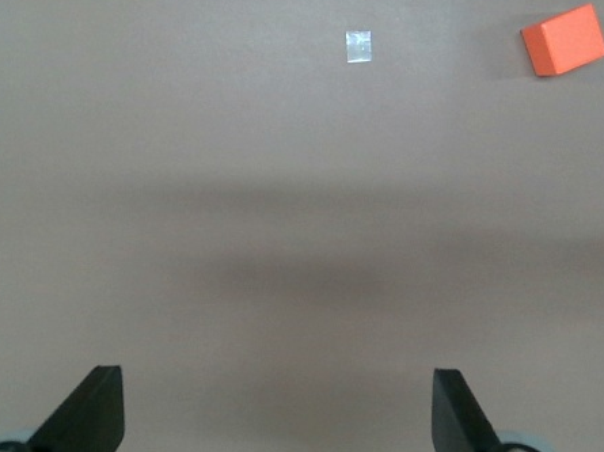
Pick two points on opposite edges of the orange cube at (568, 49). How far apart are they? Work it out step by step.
True size ≈ 4.9 cm
Edge pixels: (556, 17), (575, 67)
Size in pixels = sqrt((575 - 556)^2 + (67 - 17)^2) = 53 px
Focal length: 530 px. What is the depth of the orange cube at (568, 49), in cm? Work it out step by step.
Distance = focal length * true size / size in pixels = 530 * 4.9 / 53 = 49.0 cm
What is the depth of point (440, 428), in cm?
14.8
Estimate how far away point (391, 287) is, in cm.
56.4
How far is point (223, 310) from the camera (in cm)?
57.2
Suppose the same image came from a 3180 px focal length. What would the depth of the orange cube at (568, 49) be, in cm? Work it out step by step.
Distance = focal length * true size / size in pixels = 3180 * 4.9 / 53 = 294.0 cm
